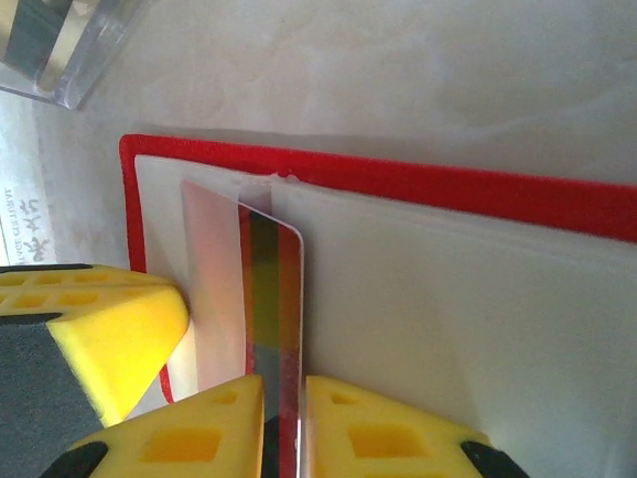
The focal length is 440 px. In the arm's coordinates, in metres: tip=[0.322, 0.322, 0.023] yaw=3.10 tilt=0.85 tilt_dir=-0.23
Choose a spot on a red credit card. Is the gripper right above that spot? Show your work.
Red credit card: at (276, 284)
Spot straight below the gripper: (298, 390)
Offset right in the image ≈ -0.008 m
Offset up in the image ≈ 0.023 m
Image right, in the arm's axes = (cos(yaw), sin(yaw)) = (cos(3.10), sin(3.10)) = (-0.999, 0.042)
Image up, in the arm's axes = (-sin(yaw), cos(yaw)) = (-0.042, -0.999)
Move = offset right * image right + offset up * image up = -0.008 * (-0.999, 0.042) + 0.023 * (-0.042, -0.999) = (0.007, -0.023) m
Target = tip + move = (0.322, 0.322) + (0.007, -0.023) = (0.329, 0.299) m
Length of the move = sqrt(0.007^2 + (-0.023)^2) = 0.024 m
Lined up (within 0.02 m)? 0.024 >= 0.02, so no
